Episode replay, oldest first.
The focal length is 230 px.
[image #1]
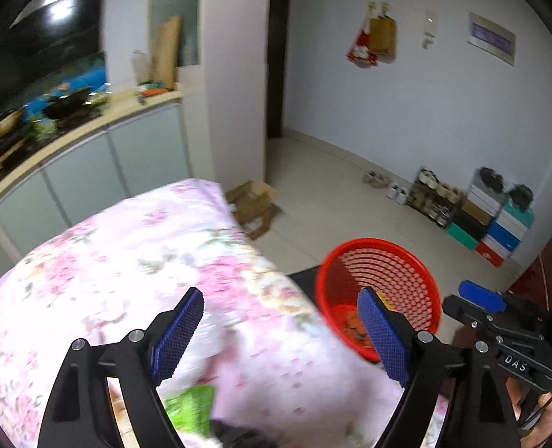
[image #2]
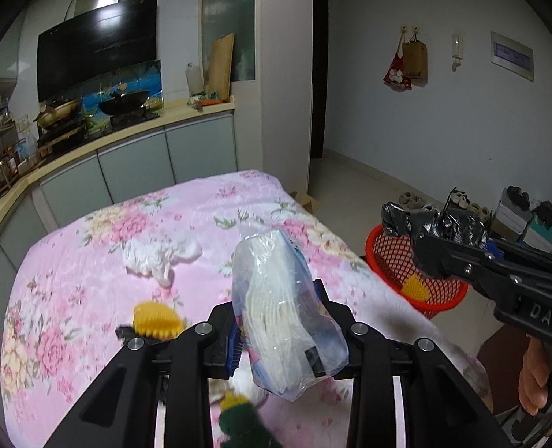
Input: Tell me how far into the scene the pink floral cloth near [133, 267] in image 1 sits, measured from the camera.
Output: roughly 27.4 centimeters
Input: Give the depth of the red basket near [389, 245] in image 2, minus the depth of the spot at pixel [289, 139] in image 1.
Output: -189.6 centimeters
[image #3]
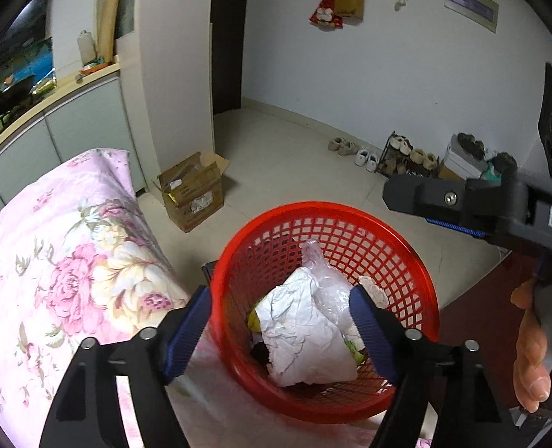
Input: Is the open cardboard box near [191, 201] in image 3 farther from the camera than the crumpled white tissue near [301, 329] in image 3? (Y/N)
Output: Y
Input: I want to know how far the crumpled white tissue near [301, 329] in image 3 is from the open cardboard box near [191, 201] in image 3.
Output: roughly 86.7 centimeters
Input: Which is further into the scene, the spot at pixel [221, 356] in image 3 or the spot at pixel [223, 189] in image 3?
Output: the spot at pixel [223, 189] in image 3
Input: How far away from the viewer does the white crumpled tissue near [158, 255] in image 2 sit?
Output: roughly 25.8 centimeters
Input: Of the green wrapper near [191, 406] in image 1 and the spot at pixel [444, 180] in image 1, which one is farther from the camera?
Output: the spot at pixel [444, 180] in image 1
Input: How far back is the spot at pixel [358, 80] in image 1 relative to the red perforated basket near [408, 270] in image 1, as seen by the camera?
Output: roughly 118.2 centimeters
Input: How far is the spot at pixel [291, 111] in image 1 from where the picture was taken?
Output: roughly 219.6 centimeters
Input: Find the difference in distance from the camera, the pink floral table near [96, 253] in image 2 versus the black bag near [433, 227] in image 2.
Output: roughly 18.5 centimeters
